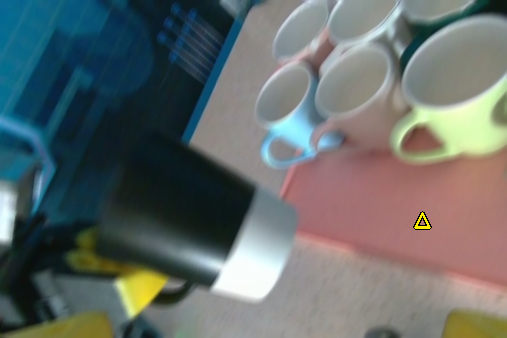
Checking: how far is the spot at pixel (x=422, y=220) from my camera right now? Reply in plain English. From where the picture was taken, the spot at pixel (x=422, y=220) is about 329 mm away.
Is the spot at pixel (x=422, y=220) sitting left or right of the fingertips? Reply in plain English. To reach the spot at pixel (x=422, y=220), the hand has to go right.
